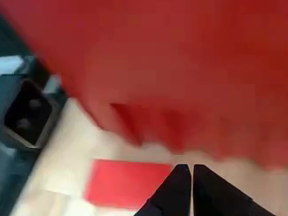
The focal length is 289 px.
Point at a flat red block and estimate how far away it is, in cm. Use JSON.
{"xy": [126, 183], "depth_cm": 19.7}
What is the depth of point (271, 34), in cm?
9.7
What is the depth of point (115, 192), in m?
0.196
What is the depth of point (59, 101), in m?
0.249
